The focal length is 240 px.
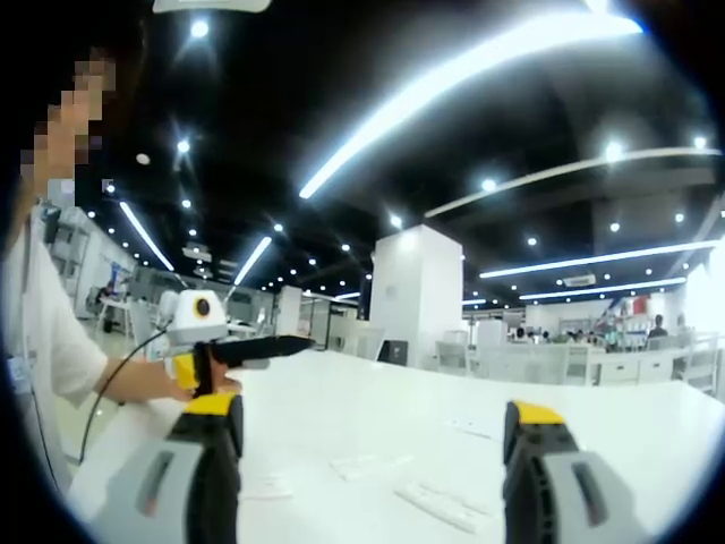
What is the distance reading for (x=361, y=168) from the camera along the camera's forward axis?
2.485 m

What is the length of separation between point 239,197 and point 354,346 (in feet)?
8.856

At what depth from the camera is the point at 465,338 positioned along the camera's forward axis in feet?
7.623

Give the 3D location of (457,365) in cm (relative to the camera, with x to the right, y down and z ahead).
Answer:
(86.6, 77.1, 224.9)

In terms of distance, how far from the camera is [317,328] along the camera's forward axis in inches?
208.69

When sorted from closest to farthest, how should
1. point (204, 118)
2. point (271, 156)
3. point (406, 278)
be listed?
1. point (204, 118)
2. point (271, 156)
3. point (406, 278)

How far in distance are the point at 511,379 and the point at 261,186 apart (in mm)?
3316

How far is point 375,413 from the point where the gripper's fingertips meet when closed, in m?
0.401

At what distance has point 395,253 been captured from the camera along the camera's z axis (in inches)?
134.82

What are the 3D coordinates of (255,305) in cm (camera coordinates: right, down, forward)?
(-280.4, 36.5, 522.7)

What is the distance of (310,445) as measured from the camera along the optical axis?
0.278m

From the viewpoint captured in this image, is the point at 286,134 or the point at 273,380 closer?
the point at 273,380

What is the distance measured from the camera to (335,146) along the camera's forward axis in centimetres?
213.7

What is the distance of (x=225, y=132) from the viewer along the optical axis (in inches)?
69.36

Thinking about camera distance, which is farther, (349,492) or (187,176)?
(187,176)

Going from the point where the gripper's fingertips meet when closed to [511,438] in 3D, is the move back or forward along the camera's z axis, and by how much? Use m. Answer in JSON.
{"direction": "back", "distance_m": 0.060}

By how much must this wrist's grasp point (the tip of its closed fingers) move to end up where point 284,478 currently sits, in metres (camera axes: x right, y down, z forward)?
(-0.105, 0.146, 0.055)

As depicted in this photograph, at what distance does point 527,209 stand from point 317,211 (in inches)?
121.16

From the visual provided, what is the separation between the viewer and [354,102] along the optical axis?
1610 millimetres

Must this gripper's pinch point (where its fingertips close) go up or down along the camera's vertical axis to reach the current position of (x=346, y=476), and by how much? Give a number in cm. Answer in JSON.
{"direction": "down", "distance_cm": 15.7}

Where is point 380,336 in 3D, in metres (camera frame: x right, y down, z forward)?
(0.059, 0.351, 1.804)

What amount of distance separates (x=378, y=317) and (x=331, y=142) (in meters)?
2.337

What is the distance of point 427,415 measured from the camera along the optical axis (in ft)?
1.526

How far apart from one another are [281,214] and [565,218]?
446.6cm

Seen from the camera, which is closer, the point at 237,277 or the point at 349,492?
the point at 349,492

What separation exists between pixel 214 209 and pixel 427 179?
322.9 cm

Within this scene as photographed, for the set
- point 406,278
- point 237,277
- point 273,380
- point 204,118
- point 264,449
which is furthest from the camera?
point 237,277
